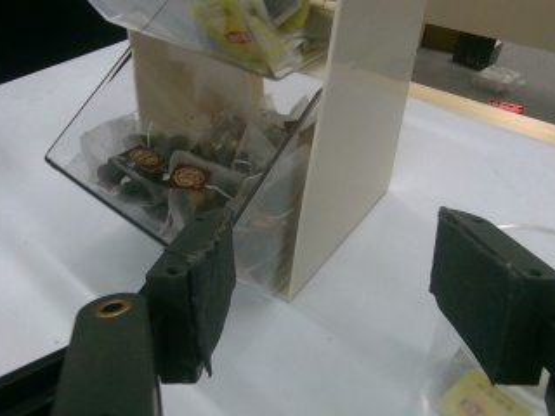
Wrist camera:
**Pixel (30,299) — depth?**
0.237 meters

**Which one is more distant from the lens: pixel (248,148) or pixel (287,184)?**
pixel (248,148)

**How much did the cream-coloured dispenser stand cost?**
I can't tell its price from the photo.

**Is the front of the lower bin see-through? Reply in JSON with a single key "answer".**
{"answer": "yes"}

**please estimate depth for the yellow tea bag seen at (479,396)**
0.155 meters

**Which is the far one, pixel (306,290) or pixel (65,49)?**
pixel (65,49)

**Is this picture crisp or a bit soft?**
It's a bit soft and grainy, with fine details hard to make out.

